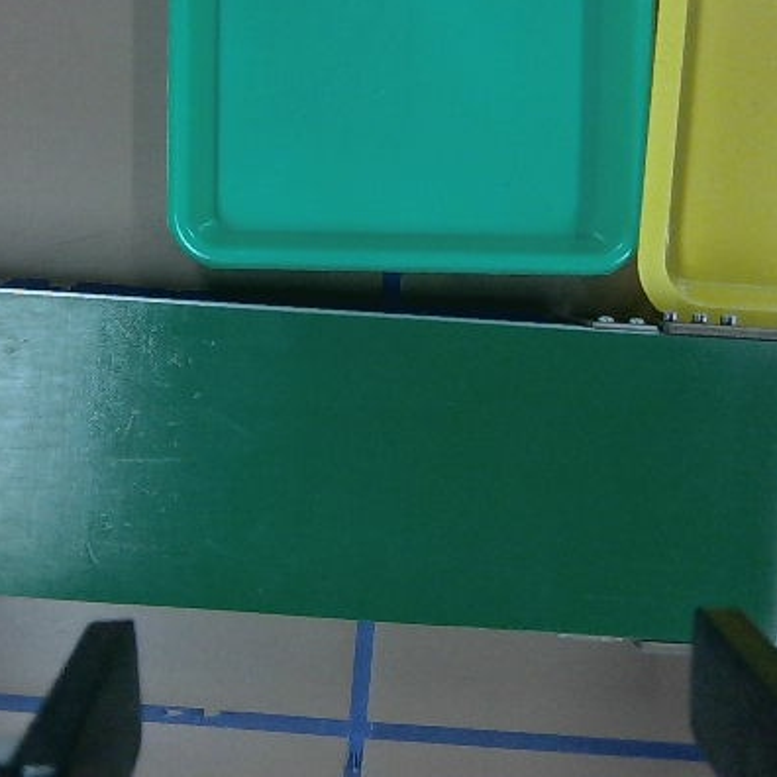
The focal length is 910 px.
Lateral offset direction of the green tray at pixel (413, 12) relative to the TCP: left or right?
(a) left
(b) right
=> (b) right
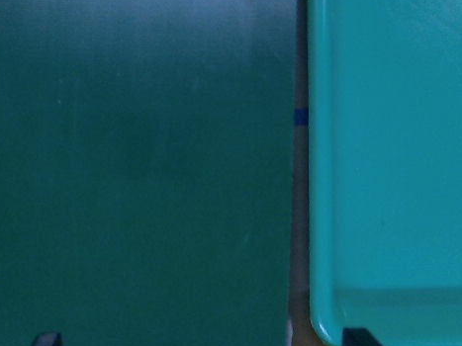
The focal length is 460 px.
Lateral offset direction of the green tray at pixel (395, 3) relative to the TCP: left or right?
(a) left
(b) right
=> (b) right
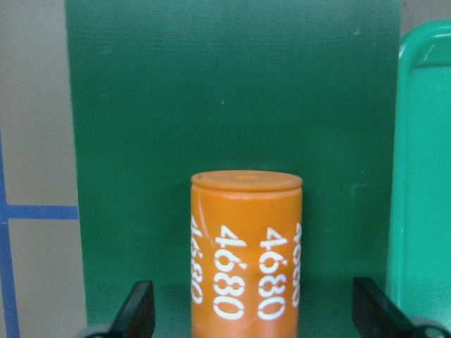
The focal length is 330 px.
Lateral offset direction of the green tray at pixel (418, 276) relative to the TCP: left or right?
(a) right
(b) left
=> (a) right
